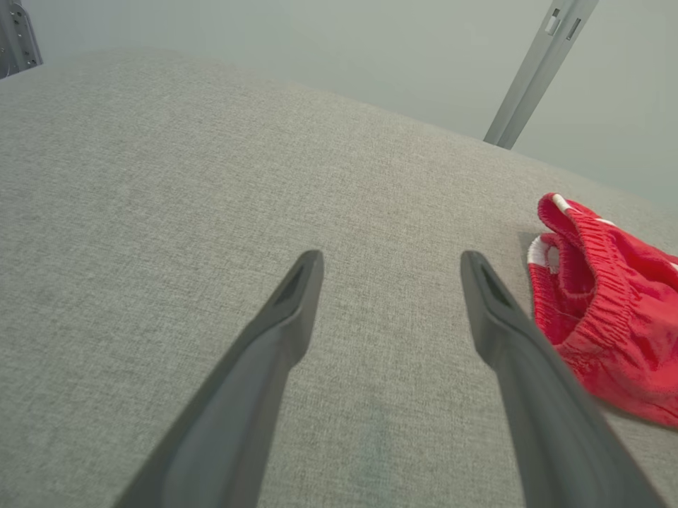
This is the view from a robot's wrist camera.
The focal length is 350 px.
How far does the camera sit from the garment at (671, 339) in cm? Number only.
Answer:
14.9
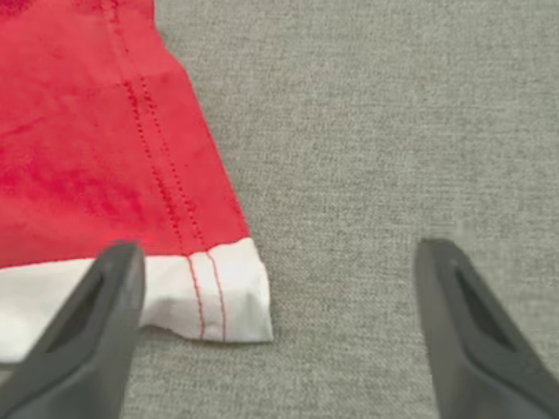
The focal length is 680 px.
How far does the camera sit from point (216, 368) in cm? Number only.
Answer:
15.5
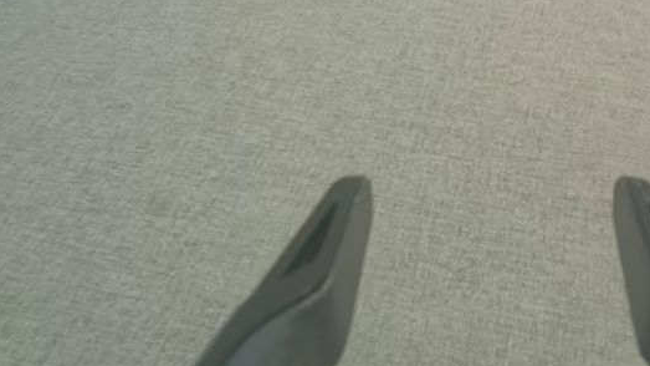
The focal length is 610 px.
How far does the camera sit from point (433, 61) in cm? Number only.
Answer:
22.8
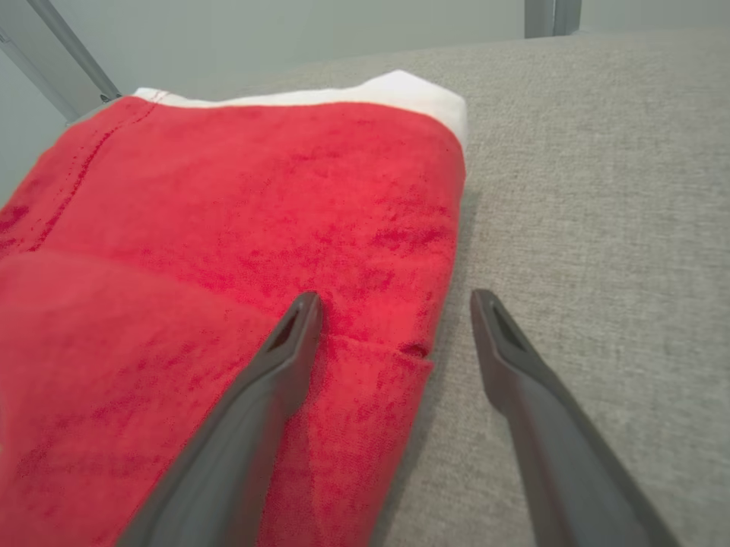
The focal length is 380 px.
How far does the camera sit from the red cloth at (238, 213) in cm? Number only.
Answer:
13.4
